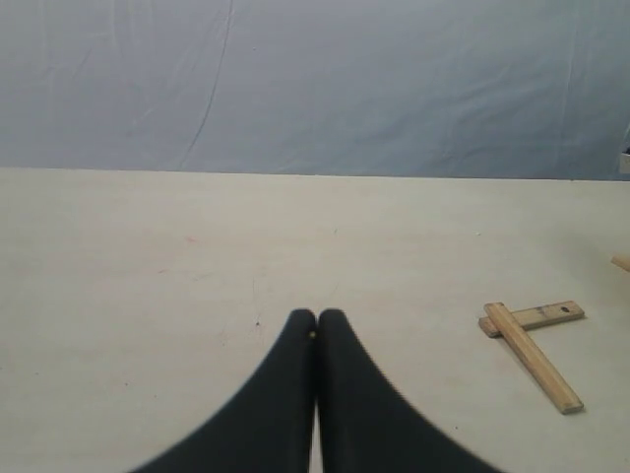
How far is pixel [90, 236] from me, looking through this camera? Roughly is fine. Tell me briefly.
It's 51 cm away.
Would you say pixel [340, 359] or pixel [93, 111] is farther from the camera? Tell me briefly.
I think pixel [93, 111].
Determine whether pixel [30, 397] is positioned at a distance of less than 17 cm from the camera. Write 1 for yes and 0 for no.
0
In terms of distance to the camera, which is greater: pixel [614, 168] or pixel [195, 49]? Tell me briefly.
Pixel [614, 168], I'd say.
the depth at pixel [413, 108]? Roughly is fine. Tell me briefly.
I'd estimate 78 cm.
